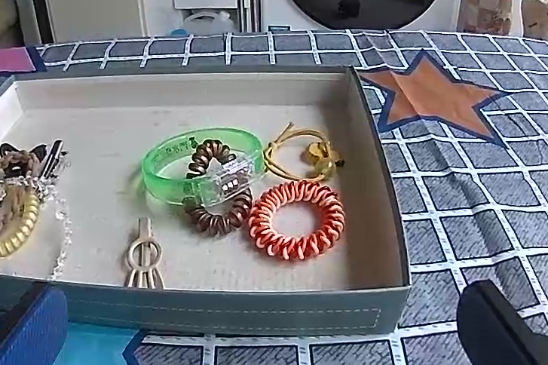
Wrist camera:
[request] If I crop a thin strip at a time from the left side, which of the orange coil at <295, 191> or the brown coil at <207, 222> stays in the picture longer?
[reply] the orange coil
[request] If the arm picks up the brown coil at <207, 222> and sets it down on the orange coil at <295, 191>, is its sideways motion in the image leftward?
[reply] no
